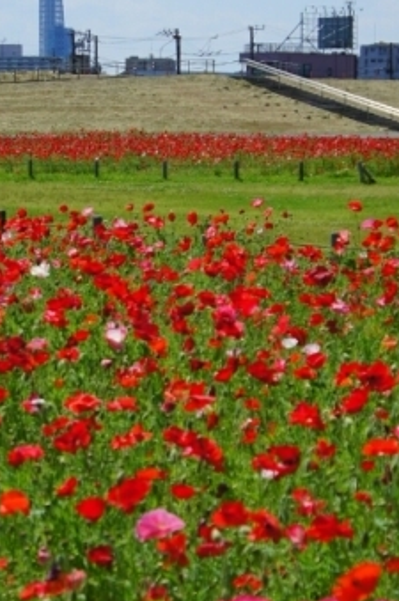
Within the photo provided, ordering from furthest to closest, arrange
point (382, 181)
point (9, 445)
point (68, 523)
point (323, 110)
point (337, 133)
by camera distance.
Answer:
point (323, 110), point (337, 133), point (382, 181), point (9, 445), point (68, 523)

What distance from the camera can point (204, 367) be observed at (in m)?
6.45

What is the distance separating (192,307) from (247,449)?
3.03ft

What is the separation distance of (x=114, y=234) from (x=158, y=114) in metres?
47.8

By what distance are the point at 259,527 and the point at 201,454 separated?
624mm

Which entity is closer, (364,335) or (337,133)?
(364,335)

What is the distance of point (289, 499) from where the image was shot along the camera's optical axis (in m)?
4.35

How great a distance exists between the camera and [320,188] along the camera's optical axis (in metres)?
24.3

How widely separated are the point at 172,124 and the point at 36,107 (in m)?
9.71

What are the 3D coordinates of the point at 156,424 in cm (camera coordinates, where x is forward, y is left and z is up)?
(577, 17, -49)

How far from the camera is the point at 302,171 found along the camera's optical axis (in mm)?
26422

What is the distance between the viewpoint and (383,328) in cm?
829

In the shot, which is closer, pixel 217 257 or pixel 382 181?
pixel 217 257

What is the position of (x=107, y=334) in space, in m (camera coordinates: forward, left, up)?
(5.91, 0.38, -0.14)

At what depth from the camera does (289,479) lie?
4.97m

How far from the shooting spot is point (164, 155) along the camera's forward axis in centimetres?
3053

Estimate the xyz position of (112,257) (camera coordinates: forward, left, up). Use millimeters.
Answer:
(8630, 515, 251)

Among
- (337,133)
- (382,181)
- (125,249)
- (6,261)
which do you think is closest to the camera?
(6,261)

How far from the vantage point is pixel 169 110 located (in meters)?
58.9

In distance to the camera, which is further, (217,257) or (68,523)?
(217,257)

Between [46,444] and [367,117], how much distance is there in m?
50.7

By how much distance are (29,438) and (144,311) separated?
2.92 ft

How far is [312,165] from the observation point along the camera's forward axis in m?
28.7
